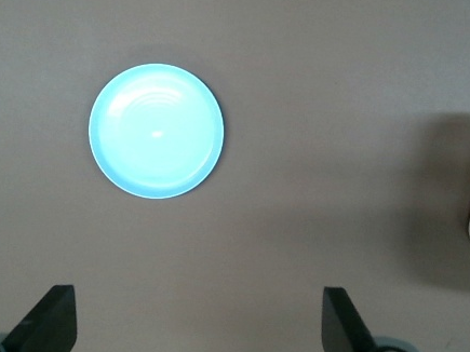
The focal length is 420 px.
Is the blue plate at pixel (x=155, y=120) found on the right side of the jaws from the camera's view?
No.
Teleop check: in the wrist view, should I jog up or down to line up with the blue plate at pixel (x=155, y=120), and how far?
7.0 centimeters up.
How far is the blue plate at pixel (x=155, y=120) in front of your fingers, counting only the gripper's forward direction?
~43.0 centimeters.
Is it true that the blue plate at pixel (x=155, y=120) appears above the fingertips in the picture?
Yes.
